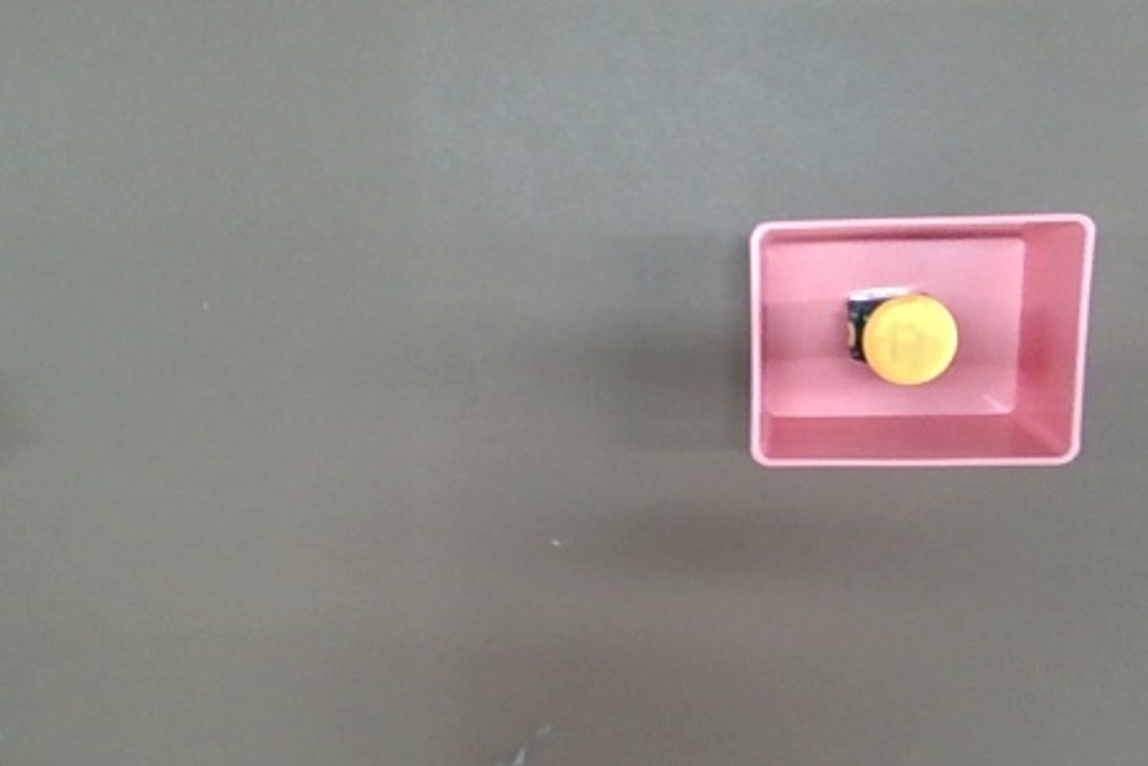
Check whether the width of the yellow button at <907, 339> is under 7 centimeters. Answer yes or no.
=> Yes.
